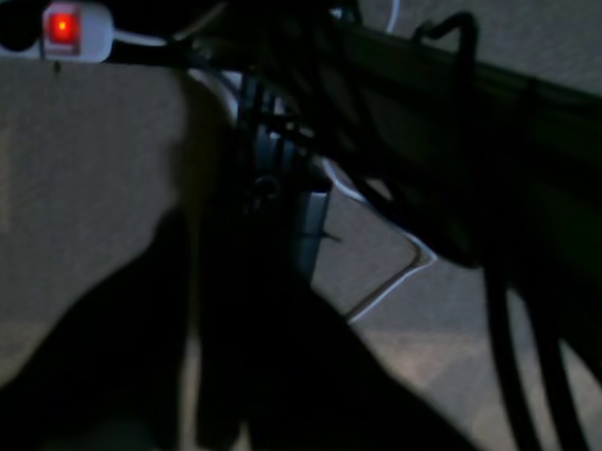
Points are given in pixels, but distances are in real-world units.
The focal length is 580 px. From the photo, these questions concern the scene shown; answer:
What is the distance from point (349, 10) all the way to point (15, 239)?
0.42m

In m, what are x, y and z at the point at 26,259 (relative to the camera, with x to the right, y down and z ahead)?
(-0.318, 0.038, 0.634)

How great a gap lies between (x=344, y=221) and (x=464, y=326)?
10.53 inches

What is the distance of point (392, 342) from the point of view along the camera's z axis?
841 millimetres

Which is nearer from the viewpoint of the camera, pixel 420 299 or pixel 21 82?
pixel 21 82

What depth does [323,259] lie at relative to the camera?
75.1cm

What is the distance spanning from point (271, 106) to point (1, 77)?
26.9 cm

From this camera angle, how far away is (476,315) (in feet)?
2.84

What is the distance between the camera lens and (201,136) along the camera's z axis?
0.64 meters

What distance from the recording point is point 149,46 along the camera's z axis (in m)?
0.51

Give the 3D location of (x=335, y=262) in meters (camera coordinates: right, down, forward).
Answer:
(0.040, 0.049, 0.759)

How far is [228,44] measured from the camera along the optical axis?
1.738 ft

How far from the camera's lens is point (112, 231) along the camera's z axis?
25.71 inches

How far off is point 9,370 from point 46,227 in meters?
0.21

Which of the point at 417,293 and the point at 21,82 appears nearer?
the point at 21,82

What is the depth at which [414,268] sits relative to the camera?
31.45 inches

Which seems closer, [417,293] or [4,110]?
[4,110]

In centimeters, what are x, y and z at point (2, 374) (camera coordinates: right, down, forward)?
(-38.2, 19.0, 68.4)

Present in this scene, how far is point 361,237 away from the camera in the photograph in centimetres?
75.5

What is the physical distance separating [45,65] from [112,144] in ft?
0.34

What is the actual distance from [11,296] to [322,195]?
382 millimetres
